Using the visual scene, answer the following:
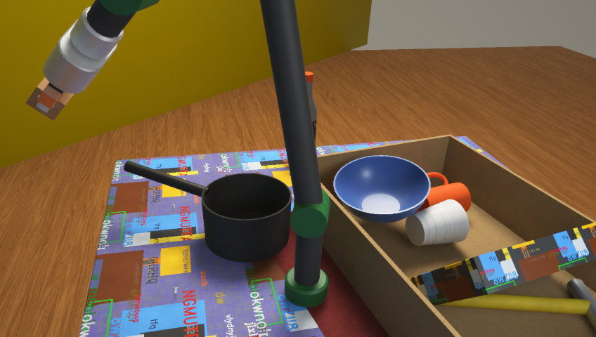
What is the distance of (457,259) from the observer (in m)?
0.885

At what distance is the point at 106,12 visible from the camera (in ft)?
1.755

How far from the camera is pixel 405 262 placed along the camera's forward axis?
87.2 cm

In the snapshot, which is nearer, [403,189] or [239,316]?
[239,316]

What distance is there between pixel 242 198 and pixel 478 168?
0.523 metres

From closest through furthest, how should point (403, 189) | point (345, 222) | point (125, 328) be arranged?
1. point (125, 328)
2. point (345, 222)
3. point (403, 189)

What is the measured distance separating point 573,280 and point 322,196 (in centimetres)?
47.3

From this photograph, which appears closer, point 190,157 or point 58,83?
point 58,83

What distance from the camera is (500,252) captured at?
62.7cm

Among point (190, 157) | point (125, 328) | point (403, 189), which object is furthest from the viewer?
point (190, 157)

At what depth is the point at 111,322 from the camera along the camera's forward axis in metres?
0.721

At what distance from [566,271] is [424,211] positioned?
0.280 metres

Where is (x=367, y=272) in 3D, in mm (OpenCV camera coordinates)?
(112, 168, 754)

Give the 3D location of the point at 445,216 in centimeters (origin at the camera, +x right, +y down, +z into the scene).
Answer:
(27.7, 9.0, 87.8)

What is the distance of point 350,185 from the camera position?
97.9 centimetres

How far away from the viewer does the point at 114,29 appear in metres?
0.557

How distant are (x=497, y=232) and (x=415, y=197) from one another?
197 mm

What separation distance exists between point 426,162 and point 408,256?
0.309 meters

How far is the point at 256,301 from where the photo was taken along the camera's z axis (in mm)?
772

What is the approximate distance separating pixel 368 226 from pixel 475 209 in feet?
0.858

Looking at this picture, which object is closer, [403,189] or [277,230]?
[277,230]

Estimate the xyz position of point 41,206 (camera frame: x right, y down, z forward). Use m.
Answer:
(-1.309, 0.195, 2.382)

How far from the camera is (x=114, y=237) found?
0.907 metres
